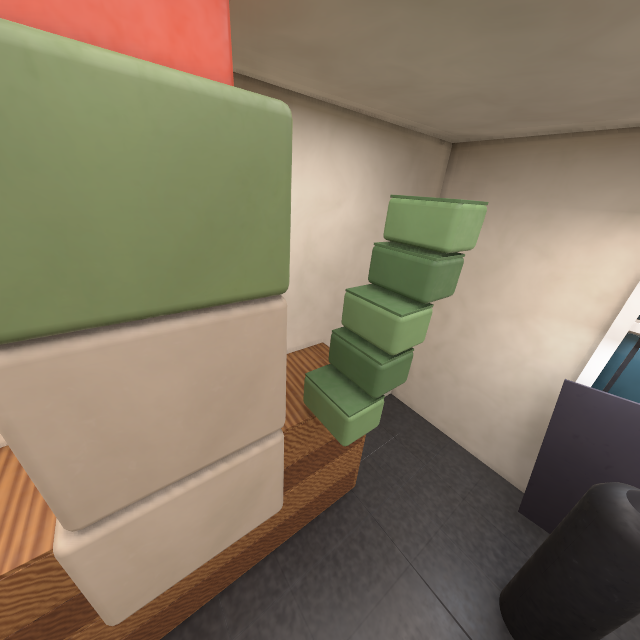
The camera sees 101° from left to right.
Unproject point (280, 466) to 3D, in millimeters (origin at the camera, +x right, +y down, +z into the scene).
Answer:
(-140, 520, 925)

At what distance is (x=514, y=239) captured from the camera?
211.8 cm

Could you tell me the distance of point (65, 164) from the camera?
35.4 cm

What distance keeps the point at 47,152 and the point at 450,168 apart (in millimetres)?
2823

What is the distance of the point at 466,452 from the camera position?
283.7 centimetres

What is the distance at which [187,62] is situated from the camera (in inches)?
17.52

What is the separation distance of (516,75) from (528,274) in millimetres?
1503

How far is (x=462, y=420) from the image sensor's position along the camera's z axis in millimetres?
2828

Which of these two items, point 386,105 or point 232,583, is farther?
point 232,583

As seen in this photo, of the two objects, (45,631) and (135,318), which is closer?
(135,318)

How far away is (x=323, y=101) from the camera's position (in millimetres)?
1515

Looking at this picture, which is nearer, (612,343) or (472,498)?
(612,343)

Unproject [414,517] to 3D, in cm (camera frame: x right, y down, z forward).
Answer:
(80.5, 168.2, 222.1)

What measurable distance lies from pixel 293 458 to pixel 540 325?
7.088 feet

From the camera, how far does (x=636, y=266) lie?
164.4cm

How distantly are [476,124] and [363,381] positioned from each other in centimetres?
185.1

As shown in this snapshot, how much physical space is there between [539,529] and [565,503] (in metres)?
0.507

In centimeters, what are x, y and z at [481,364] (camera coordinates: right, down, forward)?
(157.3, 43.4, 254.0)

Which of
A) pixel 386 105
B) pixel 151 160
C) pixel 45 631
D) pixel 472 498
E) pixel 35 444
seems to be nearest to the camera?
pixel 151 160

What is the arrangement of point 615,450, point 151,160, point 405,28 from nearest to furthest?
point 151,160 → point 405,28 → point 615,450

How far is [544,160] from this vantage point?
187.8 centimetres

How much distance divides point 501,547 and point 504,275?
2197 millimetres

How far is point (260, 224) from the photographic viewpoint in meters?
0.548
